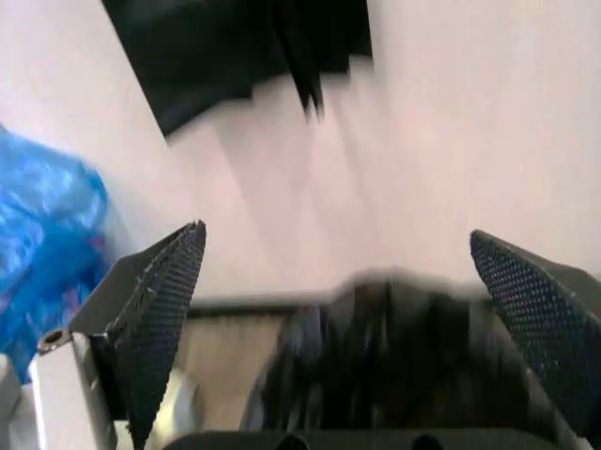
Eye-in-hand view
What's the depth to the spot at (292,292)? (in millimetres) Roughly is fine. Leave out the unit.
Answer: 667
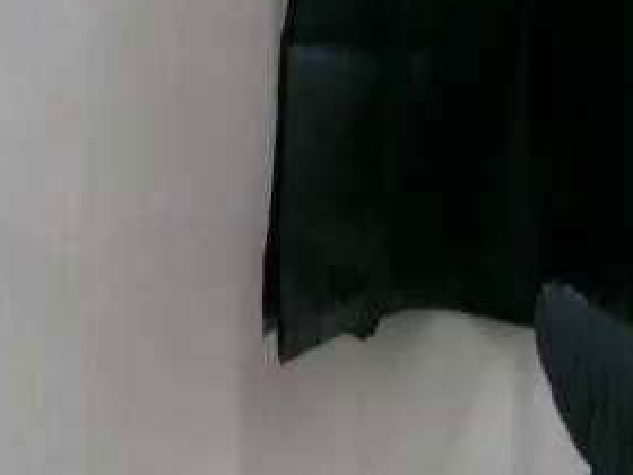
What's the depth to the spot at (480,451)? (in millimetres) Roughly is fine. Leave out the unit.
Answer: 518
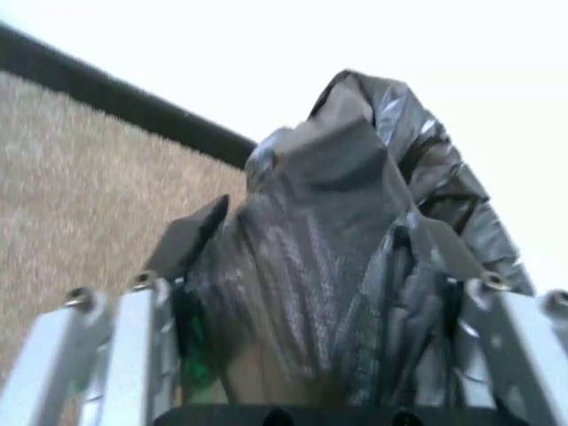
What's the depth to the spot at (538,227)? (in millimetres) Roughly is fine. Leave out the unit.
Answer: 671
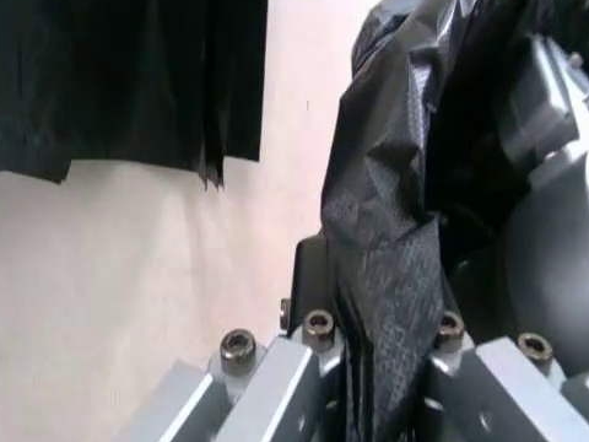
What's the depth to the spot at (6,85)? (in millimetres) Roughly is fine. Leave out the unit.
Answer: 301
